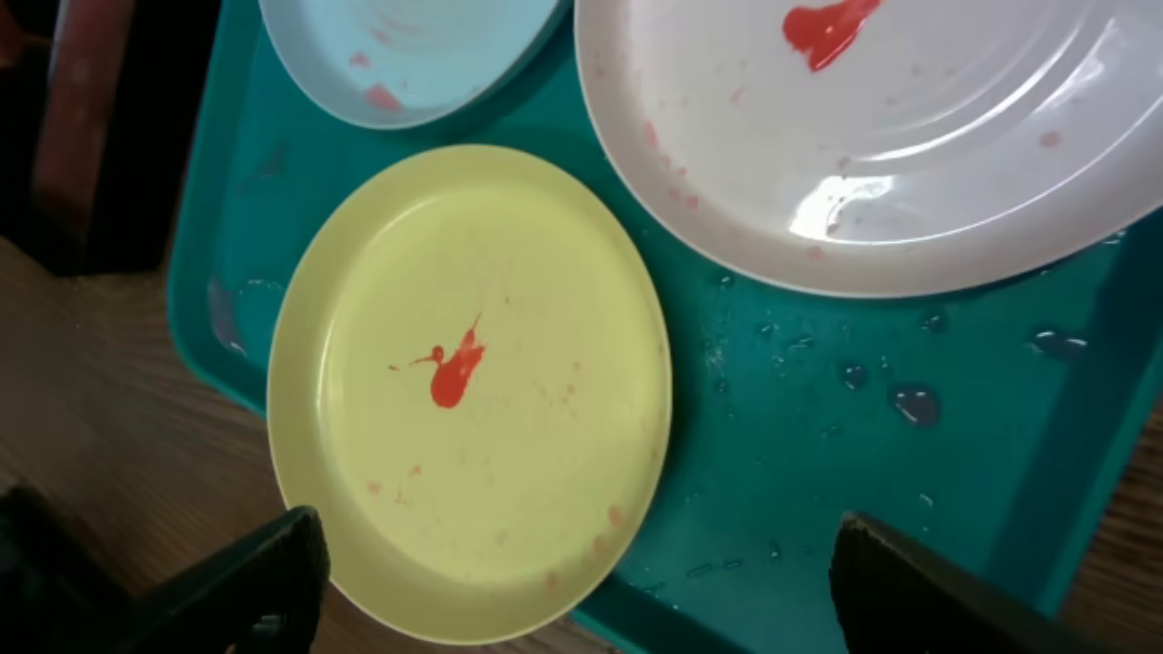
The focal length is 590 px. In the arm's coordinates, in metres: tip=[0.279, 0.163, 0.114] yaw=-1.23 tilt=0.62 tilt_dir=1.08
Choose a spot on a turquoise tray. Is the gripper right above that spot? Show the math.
Turquoise tray: pixel (796, 451)
Where the gripper would land: (726, 431)
Gap right in the image ≈ 0.023 m
Gap up in the image ≈ -0.005 m
Image right, in the arm's axes = (cos(yaw), sin(yaw)) = (cos(-1.23), sin(-1.23)) = (0.334, -0.942)
Image up, in the arm's axes = (-sin(yaw), cos(yaw)) = (0.942, 0.334)
Move = gap right × image right + gap up × image up = 0.023 × (0.334, -0.942) + (-0.005) × (0.942, 0.334) = (0.003, -0.023) m
New position = tip + move = (0.279, 0.163) + (0.003, -0.023) = (0.282, 0.140) m
Distance to move = √(0.003² + (-0.023)²) = 0.023 m
Lined up (within 0.02 m)? 0.023 ≥ 0.02, so no
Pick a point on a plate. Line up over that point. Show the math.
Plate: pixel (469, 387)
Where the gripper would land: (726, 431)
Gap right in the image ≈ -0.100 m
Gap up in the image ≈ 0.011 m
Image right, in the arm's axes = (cos(yaw), sin(yaw)) = (cos(-1.23), sin(-1.23)) = (0.334, -0.942)
Image up, in the arm's axes = (-sin(yaw), cos(yaw)) = (0.942, 0.334)
Move = gap right × image right + gap up × image up = -0.100 × (0.334, -0.942) + 0.011 × (0.942, 0.334) = (-0.023, 0.098) m
New position = tip + move = (0.279, 0.163) + (-0.023, 0.098) = (0.256, 0.261) m
Distance to move = √((-0.023)² + 0.098²) = 0.101 m
Already lined up (within 0.02 m)? 0.101 ≥ 0.02, so no
